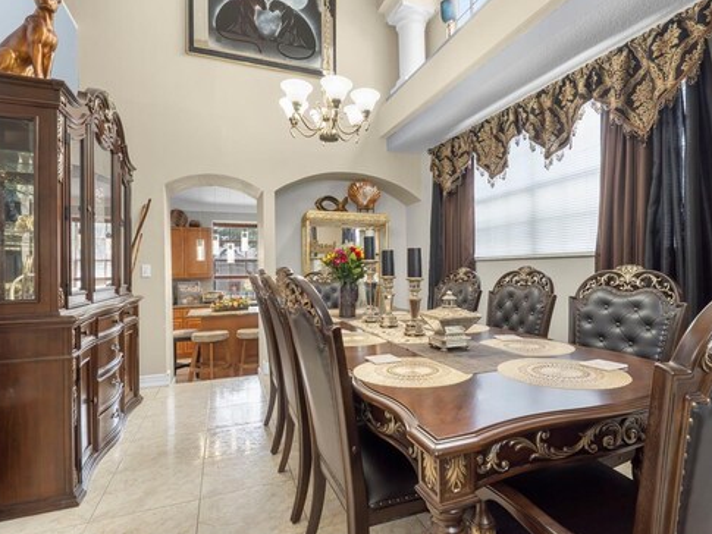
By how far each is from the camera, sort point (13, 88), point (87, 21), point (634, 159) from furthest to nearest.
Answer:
point (87, 21)
point (634, 159)
point (13, 88)

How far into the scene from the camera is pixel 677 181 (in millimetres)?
2203

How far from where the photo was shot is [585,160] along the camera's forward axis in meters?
3.02

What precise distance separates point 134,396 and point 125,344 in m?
0.63

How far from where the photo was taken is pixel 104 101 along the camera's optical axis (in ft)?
9.42

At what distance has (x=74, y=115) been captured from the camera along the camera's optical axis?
7.72 feet

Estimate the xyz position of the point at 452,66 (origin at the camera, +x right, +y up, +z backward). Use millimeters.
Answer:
(812, 1652, -3397)

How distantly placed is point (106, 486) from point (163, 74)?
380cm

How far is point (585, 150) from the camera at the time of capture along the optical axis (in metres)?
3.02

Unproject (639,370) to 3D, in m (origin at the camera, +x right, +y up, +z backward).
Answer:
(1.01, -0.37, -1.38)

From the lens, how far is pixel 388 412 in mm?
1154

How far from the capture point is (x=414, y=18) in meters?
4.87

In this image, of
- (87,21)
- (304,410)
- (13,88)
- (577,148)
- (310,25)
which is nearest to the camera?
(304,410)

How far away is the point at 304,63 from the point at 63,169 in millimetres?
3389

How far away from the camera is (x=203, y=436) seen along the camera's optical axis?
294cm

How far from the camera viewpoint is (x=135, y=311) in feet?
12.3

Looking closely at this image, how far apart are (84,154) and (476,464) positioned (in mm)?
2711

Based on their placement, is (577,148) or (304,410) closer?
(304,410)

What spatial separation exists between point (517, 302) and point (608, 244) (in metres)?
0.77

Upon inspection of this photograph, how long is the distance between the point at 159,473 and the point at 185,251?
631 cm

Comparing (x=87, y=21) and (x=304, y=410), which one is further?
(x=87, y=21)

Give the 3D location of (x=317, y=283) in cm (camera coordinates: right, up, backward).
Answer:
(-33, -16, -376)

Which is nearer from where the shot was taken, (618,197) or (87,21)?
(618,197)
